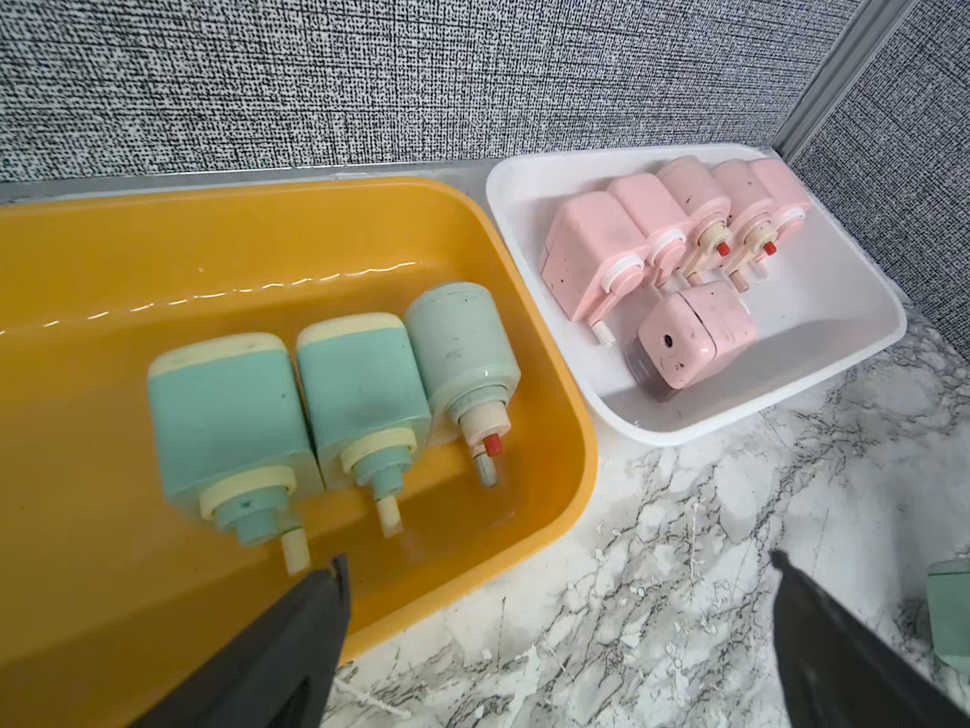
line length the mint green sharpener located at 231,436 to the yellow tray located at 72,593 (inches): 4.5
est. length of the mint green sharpener located at 231,436 (inches): 3.4
depth at the yellow tray (inches): 8.1
the mint green sharpener located at 231,436 depth estimate (inches): 7.3
